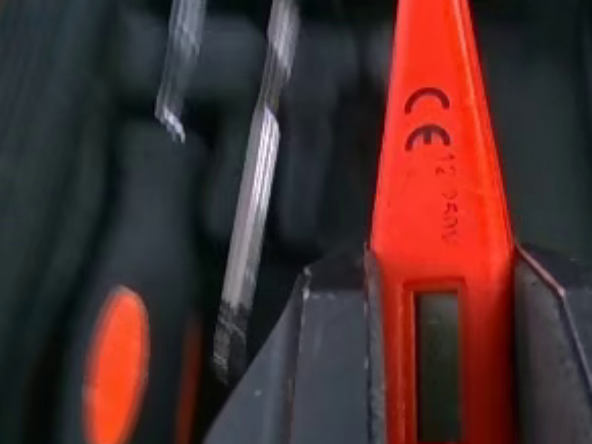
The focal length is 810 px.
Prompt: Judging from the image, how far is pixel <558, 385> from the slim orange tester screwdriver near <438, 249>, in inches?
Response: 0.9in.

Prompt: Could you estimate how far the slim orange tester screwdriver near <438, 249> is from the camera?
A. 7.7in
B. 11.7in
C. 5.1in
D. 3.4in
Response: D.

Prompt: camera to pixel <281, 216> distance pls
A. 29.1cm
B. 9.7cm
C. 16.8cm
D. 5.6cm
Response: C.

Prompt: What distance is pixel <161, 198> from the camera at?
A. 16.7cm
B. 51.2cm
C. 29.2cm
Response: A.

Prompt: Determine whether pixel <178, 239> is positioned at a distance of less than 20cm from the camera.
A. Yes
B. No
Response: A.

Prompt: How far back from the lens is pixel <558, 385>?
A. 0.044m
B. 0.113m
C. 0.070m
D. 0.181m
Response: C.

